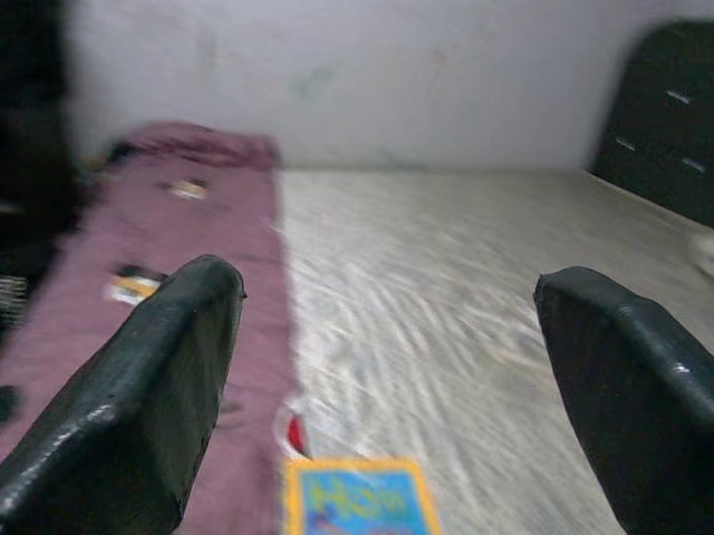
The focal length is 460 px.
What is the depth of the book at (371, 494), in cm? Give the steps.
Physical span ~ 16.0 cm
Opposite edges: (282, 494), (430, 494)
Span in pixels = 430 - 282 = 148 px
Distance = focal length * physical span / span in pixels = 460 * 16.0 / 148 = 49.7 cm
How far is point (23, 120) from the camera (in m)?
0.977
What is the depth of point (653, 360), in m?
0.066
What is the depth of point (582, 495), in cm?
51.9
